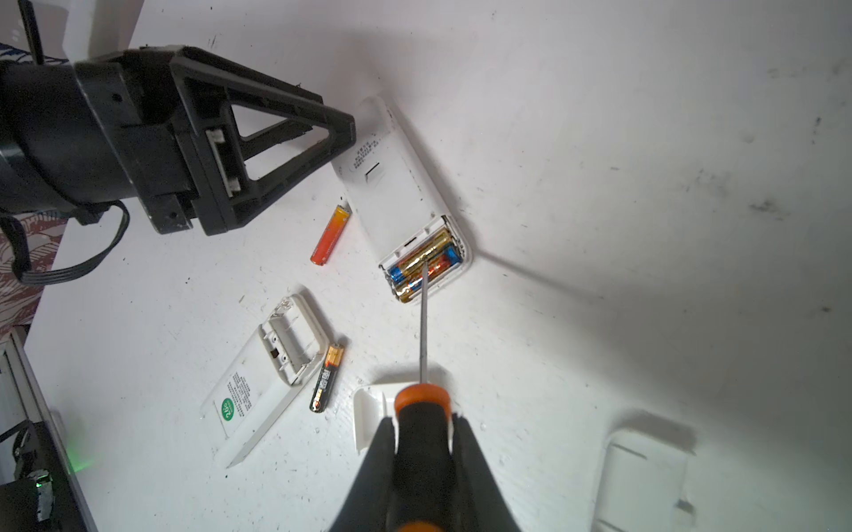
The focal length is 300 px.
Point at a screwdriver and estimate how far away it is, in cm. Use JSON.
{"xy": [424, 471], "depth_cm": 7.0}
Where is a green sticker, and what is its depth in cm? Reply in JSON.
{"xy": [226, 403], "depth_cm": 22.1}
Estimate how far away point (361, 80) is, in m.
0.228
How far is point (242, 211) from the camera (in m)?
0.150
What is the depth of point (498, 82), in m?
0.180
